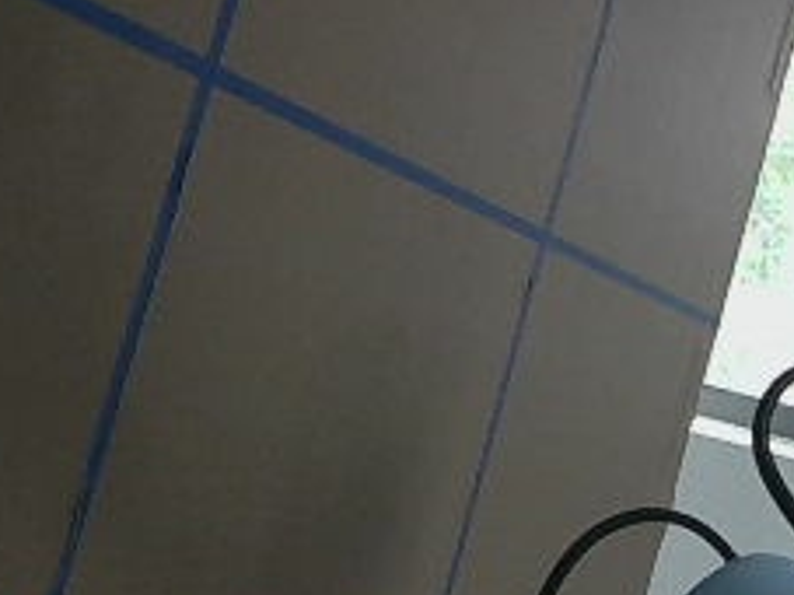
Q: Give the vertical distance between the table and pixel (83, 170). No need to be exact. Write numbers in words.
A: Zero millimetres.
